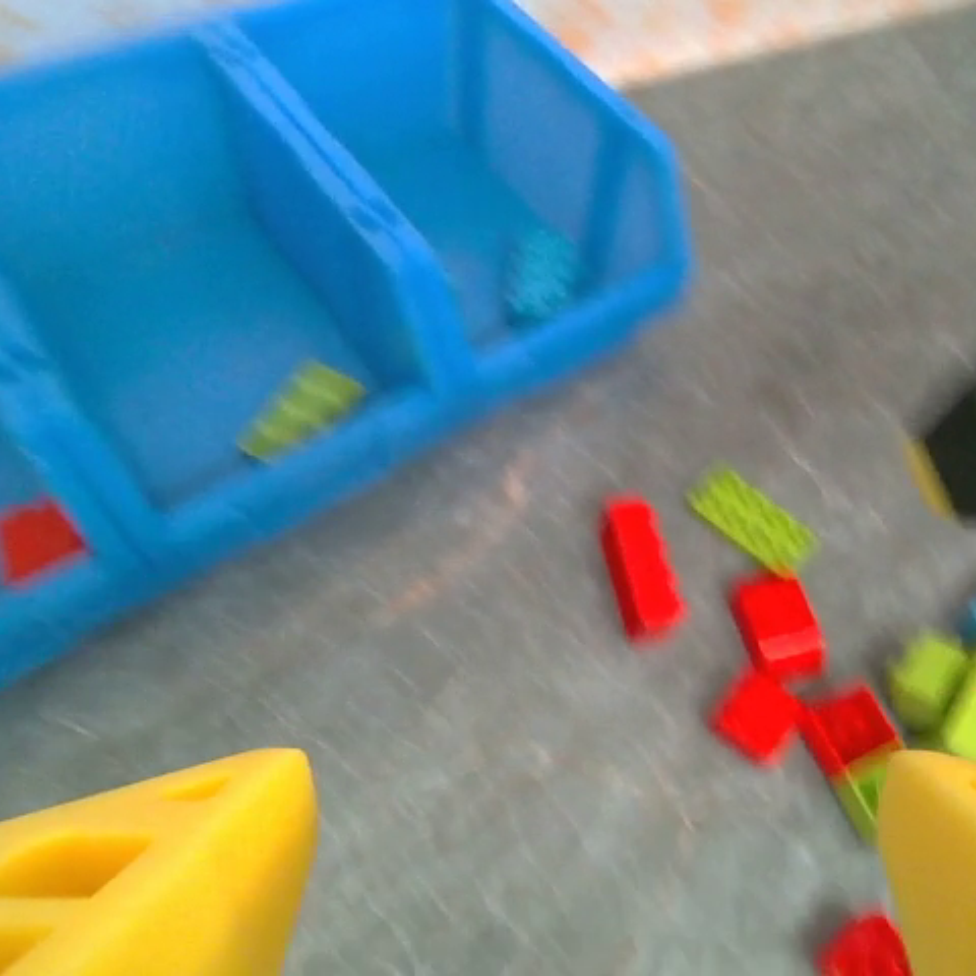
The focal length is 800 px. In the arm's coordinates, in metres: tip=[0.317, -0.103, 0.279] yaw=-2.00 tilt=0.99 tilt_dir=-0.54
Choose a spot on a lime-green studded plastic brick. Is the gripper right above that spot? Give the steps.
Lime-green studded plastic brick: pixel (745, 517)
Spot straight below the gripper: (500, 909)
Offset right in the image ≈ 0.118 m
Offset up in the image ≈ 0.182 m
Image right, in the arm's axes = (cos(yaw), sin(yaw)) = (cos(-2.00), sin(-2.00)) = (-0.416, -0.909)
Image up, in the arm's axes = (-sin(yaw), cos(yaw)) = (0.909, -0.416)
Move = offset right × image right + offset up × image up = 0.118 × (-0.416, -0.909) + 0.182 × (0.909, -0.416) = (0.116, -0.183) m
Goal = tip + move = (0.317, -0.103) + (0.116, -0.183) = (0.433, -0.286) m
Length of the move = √(0.116² + (-0.183)²) = 0.217 m
Lined up (within 0.02 m)? 0.217 ≥ 0.02, so no
